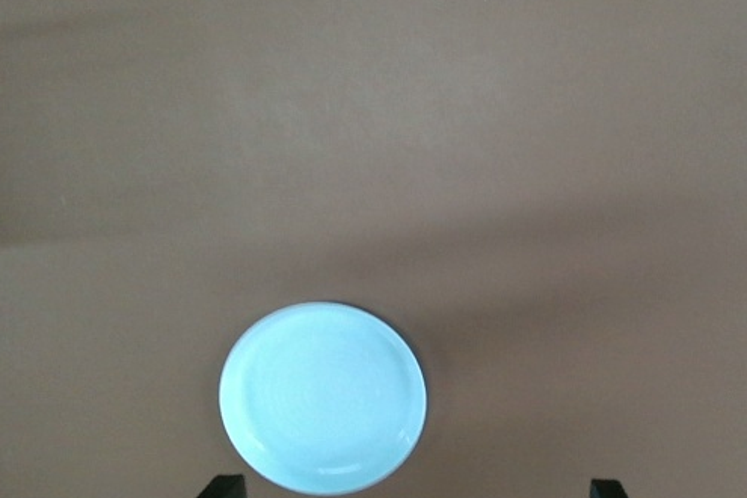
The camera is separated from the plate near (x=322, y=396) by 54.4 cm.
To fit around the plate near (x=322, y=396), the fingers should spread 18.9 cm.
